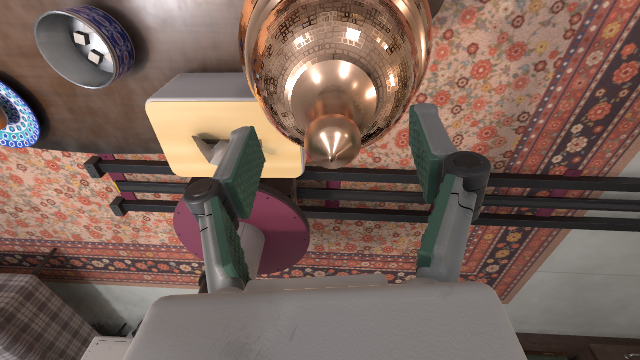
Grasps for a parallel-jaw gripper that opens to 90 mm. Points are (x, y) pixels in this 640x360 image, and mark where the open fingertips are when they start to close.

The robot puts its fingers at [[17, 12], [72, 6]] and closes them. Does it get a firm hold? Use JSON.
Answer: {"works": false, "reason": "finger_hits_object"}

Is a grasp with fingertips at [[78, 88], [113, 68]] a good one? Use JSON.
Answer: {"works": false, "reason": "slips"}

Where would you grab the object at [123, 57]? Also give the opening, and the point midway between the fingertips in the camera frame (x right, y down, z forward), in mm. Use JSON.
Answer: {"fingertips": [[109, 57], [140, 78]], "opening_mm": 47, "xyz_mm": [-301, -172, 444]}

